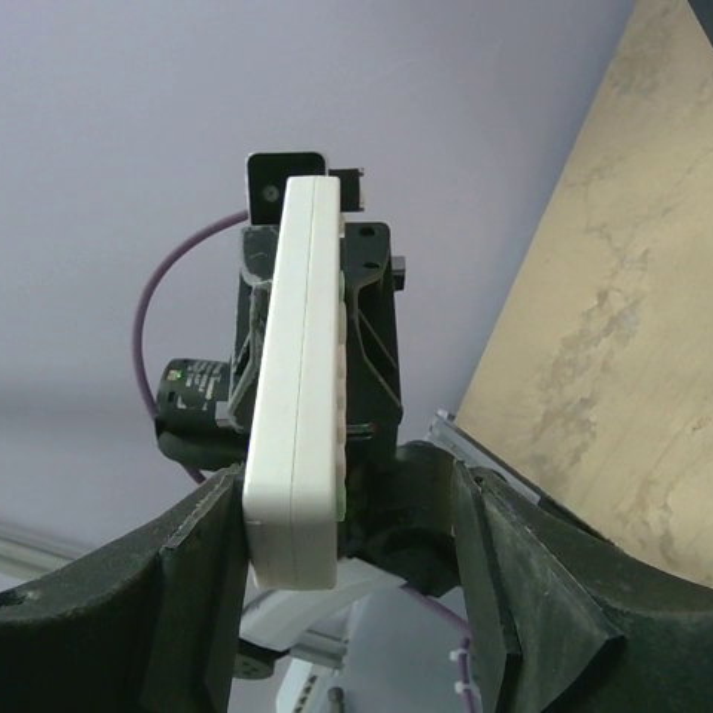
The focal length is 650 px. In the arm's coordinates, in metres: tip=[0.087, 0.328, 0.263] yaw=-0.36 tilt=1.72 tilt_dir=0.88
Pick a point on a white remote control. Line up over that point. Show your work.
White remote control: at (296, 459)
Going straight down, the gripper lands: right of the image
Gap right in the image ≈ 0.007 m (measured in the arm's xy plane; from this camera angle, the point appears left of the landing spot)
Gap up in the image ≈ -0.010 m
Image right, in the arm's axes = (cos(yaw), sin(yaw)) = (cos(-0.36), sin(-0.36)) = (0.936, -0.352)
Image up, in the arm's axes = (-sin(yaw), cos(yaw)) = (0.352, 0.936)
Move = gap right × image right + gap up × image up = 0.007 × (0.936, -0.352) + (-0.010) × (0.352, 0.936) = (0.003, -0.012) m
Goal = tip + move = (0.087, 0.328) + (0.003, -0.012) = (0.090, 0.316) m
Distance to move = √(0.003² + (-0.012)²) = 0.012 m
Lined up to begin with (within 0.02 m)? 0.012 < 0.02, so yes
